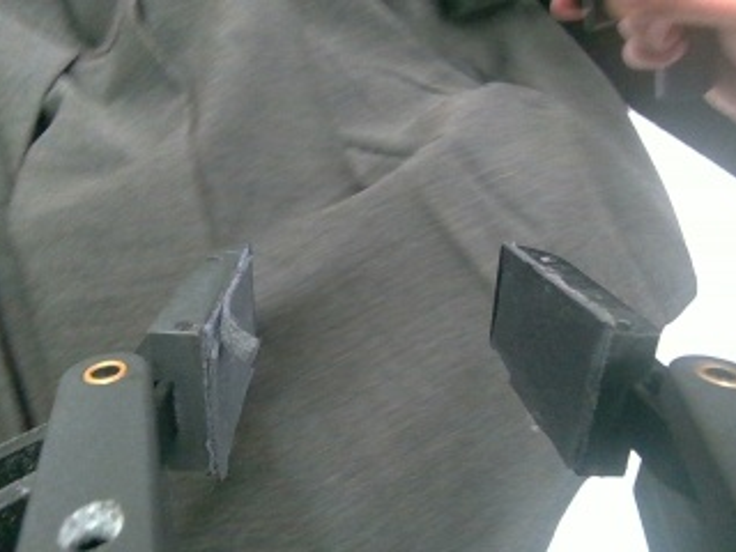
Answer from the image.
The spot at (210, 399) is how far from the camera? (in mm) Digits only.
74

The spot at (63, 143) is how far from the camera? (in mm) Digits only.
217

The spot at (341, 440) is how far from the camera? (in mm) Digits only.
193

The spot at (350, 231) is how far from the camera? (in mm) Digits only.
237

